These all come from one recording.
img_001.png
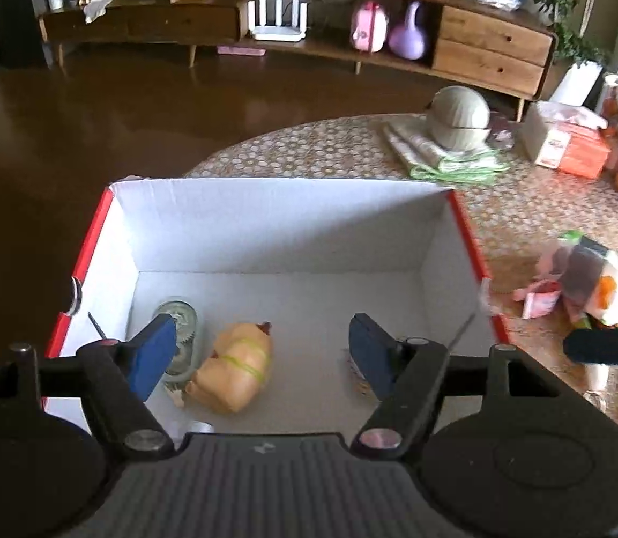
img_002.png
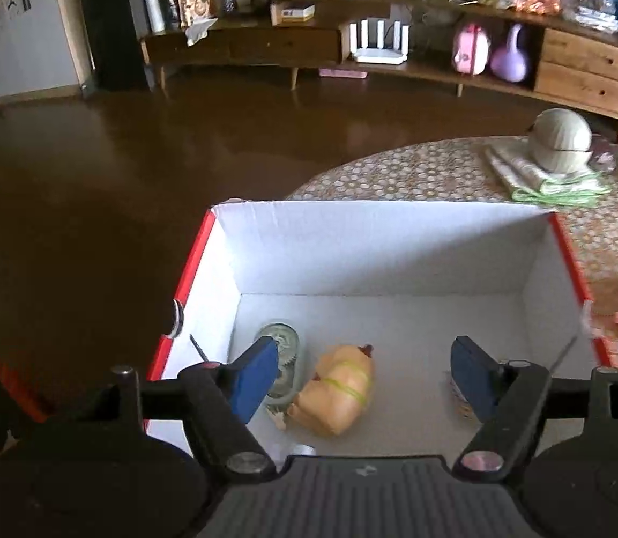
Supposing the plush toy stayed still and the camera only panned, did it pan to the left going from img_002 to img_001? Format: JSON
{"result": "no"}
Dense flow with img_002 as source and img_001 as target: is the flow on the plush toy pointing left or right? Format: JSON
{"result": "left"}
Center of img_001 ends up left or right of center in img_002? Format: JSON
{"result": "right"}
